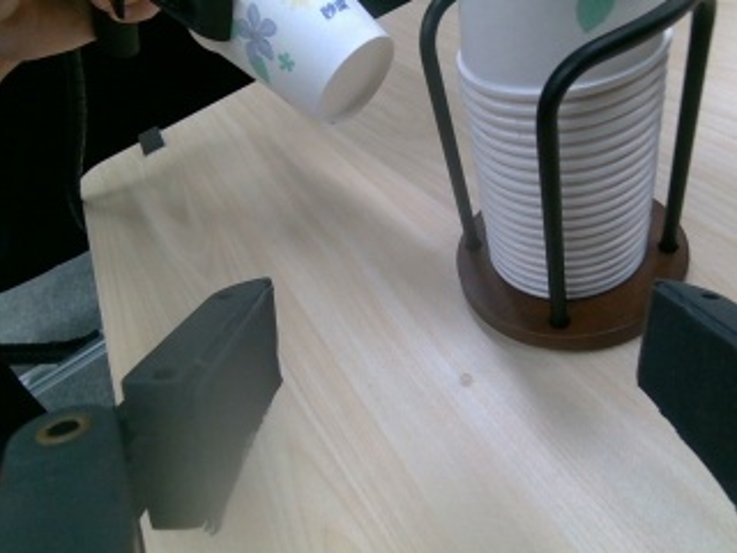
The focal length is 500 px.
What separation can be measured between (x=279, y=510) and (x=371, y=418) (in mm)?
52

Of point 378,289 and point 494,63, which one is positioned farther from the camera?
point 378,289

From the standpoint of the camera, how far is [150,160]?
459mm

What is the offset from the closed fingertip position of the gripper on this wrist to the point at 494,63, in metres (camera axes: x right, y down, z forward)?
(0.021, -0.074, 0.044)

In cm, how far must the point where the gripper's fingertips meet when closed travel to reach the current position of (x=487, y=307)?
12.1

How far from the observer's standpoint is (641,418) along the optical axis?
7.22 inches

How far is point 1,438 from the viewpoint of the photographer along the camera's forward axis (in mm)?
495

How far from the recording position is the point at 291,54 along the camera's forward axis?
22.3cm

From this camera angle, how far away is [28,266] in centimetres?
136.1

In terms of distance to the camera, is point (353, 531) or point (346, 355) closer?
point (353, 531)

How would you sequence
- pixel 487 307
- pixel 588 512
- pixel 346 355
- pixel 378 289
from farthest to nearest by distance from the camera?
pixel 378 289 → pixel 346 355 → pixel 487 307 → pixel 588 512

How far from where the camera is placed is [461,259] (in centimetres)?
25.1

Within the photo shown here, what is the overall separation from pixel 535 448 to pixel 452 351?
0.06 metres

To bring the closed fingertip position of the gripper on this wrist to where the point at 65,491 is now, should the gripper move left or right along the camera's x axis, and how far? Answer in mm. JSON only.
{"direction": "left", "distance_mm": 50}

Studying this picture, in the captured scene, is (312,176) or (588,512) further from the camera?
(312,176)

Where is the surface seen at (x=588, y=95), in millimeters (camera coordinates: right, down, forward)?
(68, -56, 148)

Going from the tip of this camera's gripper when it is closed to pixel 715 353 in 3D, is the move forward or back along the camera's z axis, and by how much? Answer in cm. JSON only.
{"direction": "back", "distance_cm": 4.0}

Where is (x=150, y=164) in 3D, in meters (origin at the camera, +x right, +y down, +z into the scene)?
(-0.188, -0.097, 0.453)

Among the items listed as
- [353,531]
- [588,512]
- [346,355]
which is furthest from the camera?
[346,355]

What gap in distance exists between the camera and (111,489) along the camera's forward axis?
0.175 feet

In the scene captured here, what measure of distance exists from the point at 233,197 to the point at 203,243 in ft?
0.15

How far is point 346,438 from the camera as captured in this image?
21.9cm

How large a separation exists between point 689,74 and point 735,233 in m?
0.10

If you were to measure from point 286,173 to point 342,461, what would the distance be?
230mm

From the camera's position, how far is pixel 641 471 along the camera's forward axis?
0.17 meters

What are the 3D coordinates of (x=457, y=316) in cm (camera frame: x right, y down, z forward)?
(4.4, 2.0, 24.2)

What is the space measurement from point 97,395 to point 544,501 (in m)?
1.22
